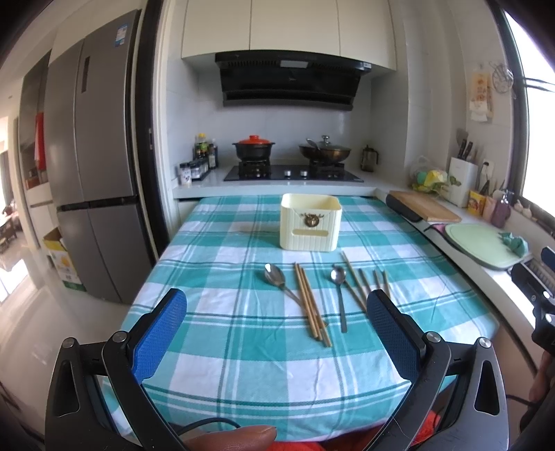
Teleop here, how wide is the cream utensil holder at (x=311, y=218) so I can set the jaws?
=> 15.9 centimetres
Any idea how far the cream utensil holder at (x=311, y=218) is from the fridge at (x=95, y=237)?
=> 128.6 centimetres
